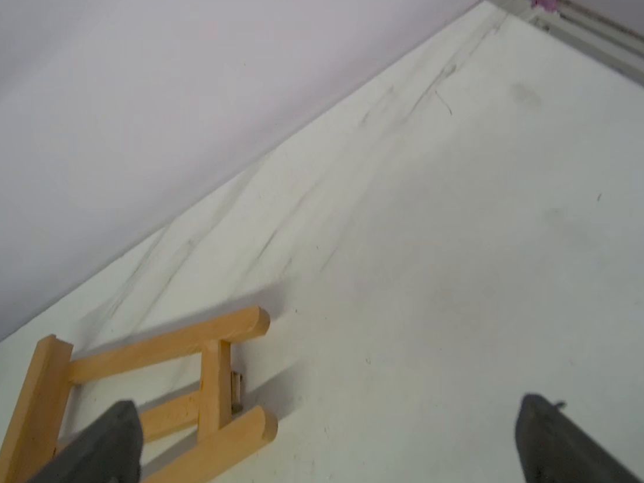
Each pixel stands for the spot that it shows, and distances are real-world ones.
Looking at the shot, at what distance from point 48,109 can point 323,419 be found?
362 millimetres

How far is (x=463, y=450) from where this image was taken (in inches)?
9.08

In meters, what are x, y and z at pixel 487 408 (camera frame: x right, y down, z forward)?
(0.093, 0.086, 0.234)

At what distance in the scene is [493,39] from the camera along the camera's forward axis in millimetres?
358

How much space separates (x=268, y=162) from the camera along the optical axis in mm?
433

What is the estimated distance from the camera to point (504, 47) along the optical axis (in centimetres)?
34.9

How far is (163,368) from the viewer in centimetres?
36.8

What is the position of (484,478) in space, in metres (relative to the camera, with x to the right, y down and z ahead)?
(0.085, 0.114, 0.221)

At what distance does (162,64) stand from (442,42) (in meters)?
0.285

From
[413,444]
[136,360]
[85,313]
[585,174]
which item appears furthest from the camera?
[85,313]

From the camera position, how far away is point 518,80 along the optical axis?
1.065 feet

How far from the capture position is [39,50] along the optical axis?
33.3 centimetres

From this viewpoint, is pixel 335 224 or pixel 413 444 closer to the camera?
pixel 413 444

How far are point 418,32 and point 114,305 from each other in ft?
1.447

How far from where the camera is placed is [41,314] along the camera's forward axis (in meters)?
0.503

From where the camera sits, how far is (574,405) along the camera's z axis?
0.707 feet

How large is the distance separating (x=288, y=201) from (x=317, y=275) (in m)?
0.091

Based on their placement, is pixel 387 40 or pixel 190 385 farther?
pixel 387 40

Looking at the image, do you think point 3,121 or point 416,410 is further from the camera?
point 3,121

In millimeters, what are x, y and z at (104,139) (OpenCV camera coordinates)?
(-229, -101, 405)

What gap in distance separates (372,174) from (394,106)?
7.9 centimetres

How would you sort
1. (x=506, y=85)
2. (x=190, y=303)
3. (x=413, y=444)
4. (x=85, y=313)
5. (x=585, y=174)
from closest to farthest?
(x=413, y=444), (x=585, y=174), (x=506, y=85), (x=190, y=303), (x=85, y=313)

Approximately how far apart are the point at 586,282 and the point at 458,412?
0.341 ft
